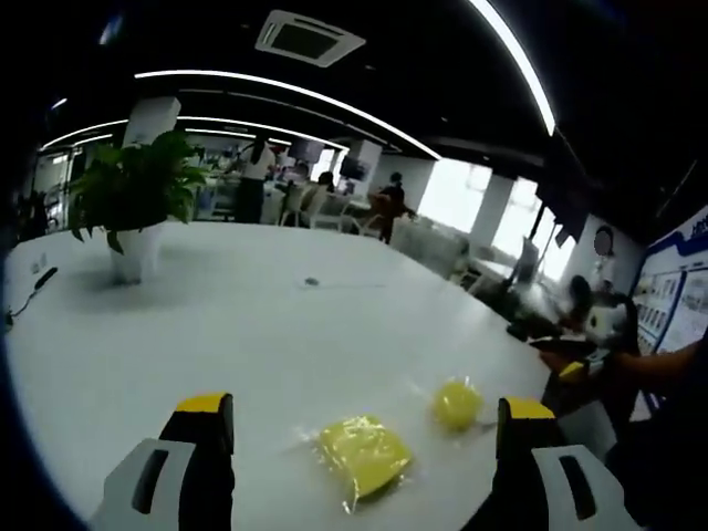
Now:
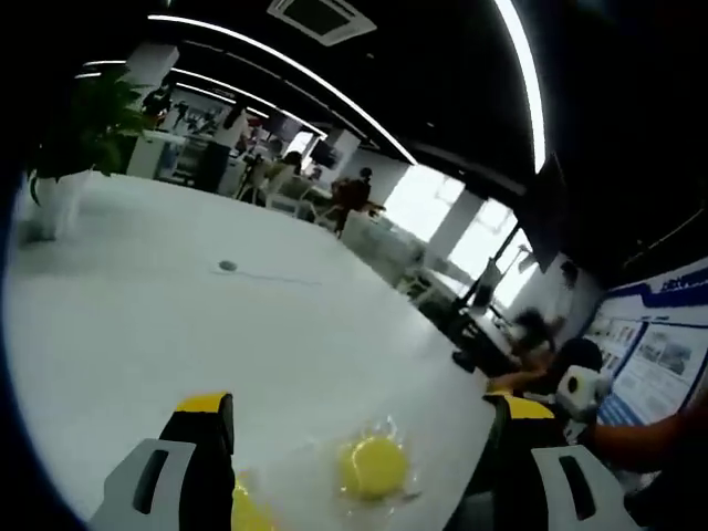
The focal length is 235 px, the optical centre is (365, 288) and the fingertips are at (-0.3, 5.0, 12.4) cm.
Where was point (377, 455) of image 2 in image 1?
[459, 392]
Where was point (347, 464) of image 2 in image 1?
[440, 401]
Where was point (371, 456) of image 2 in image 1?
[455, 393]
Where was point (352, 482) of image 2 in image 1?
[445, 414]
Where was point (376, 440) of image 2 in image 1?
[457, 384]
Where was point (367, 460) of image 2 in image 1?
[453, 396]
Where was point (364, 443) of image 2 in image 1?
[449, 386]
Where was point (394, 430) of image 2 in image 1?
[467, 379]
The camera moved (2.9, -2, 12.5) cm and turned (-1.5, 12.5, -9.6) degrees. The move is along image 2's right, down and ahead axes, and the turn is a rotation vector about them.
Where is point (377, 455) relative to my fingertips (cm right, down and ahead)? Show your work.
In image 1: (459, 392)
Lens distortion: too large to triangulate
Estimated depth ≈ 21.6 cm
Right of the camera ≈ 1.3 cm
Down from the camera ≈ 18.8 cm
From the fingertips = (right, down, depth) − fingertips = (1.3, 18.8, 21.6) − (-0.3, 5.0, 12.4) = (1.6, 13.8, 9.2) cm
If I closed now, would that point be between the fingertips? no
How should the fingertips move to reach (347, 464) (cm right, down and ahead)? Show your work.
In image 1: (440, 401)
Lens distortion: too large to triangulate
Estimated depth ≈ 19.8 cm
Right of the camera ≈ -1.9 cm
Down from the camera ≈ 18.7 cm
From the fingertips = (right, down, depth) − fingertips = (-1.9, 18.7, 19.8) − (-0.3, 5.0, 12.4) = (-1.6, 13.7, 7.4) cm
If I closed now, would that point be between the fingertips? no
